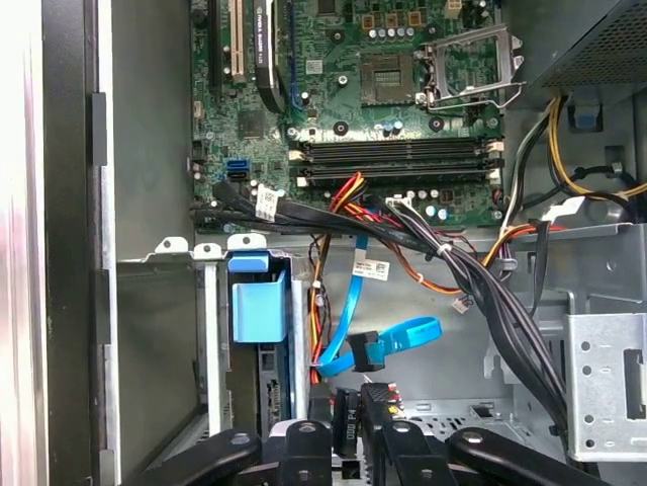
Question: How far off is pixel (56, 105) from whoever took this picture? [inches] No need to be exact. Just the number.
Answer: 7

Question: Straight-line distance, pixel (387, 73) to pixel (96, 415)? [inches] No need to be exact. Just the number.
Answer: 12

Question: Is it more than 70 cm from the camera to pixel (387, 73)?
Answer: Nope.

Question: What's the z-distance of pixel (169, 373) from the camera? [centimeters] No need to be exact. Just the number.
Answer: 27

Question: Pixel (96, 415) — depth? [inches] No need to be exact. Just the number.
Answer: 7

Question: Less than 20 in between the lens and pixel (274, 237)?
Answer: Yep.

